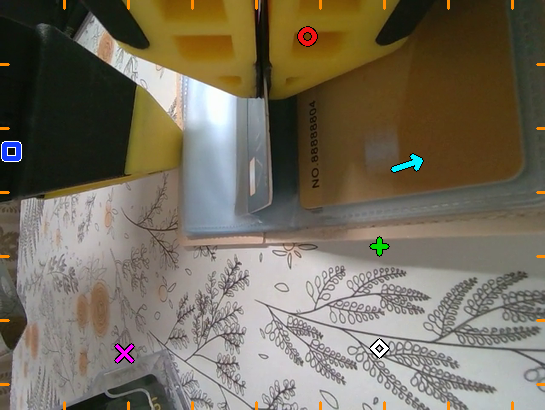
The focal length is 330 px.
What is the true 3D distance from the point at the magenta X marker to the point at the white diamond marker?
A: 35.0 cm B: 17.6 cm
B
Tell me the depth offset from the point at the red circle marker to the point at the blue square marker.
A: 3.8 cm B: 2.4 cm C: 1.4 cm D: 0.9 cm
A
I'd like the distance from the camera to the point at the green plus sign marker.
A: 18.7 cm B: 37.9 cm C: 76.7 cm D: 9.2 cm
D
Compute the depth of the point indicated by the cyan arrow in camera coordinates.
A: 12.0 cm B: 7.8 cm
B
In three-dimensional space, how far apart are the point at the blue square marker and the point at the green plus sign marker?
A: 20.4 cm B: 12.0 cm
B
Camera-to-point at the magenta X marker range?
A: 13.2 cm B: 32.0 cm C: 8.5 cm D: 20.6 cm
D
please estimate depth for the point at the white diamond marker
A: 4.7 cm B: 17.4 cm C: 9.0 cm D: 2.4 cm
C
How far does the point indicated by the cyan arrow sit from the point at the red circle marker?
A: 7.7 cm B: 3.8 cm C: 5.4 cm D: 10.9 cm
B
